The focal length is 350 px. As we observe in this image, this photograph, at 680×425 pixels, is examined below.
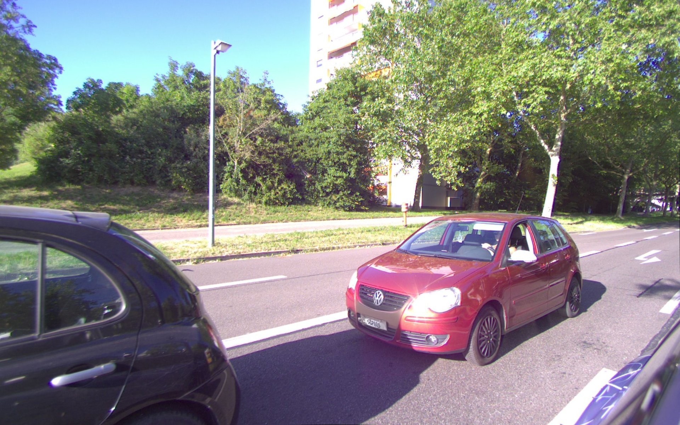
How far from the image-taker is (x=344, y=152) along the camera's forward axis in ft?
81.2

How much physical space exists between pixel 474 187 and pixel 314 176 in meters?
25.1

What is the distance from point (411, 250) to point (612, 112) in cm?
2969

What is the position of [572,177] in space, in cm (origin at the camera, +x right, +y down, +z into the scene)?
(2920, -366, 4326)

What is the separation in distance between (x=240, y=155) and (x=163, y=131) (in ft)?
18.3

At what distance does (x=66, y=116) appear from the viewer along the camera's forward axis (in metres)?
20.6

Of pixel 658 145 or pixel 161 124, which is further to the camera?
pixel 658 145

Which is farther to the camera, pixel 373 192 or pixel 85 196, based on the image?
pixel 373 192

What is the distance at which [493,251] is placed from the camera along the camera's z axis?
12.8 ft

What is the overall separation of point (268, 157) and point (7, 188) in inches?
509

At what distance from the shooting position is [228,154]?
22.6m

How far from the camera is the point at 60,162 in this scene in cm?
1882

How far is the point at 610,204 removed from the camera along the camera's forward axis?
6860 cm

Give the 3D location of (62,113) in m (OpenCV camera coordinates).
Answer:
(-15.71, -5.29, 20.26)

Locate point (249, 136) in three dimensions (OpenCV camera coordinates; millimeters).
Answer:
(-5564, -4464, 22727)

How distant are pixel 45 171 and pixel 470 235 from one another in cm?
2189

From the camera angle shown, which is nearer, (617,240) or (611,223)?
(617,240)

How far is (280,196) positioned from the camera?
22088mm

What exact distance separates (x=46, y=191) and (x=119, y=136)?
4435 millimetres

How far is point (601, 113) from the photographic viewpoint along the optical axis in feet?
78.0

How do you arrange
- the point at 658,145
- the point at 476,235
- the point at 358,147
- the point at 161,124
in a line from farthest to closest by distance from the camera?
1. the point at 658,145
2. the point at 358,147
3. the point at 161,124
4. the point at 476,235

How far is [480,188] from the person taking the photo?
124 ft

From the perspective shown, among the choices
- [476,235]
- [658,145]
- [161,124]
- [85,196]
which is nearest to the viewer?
[476,235]
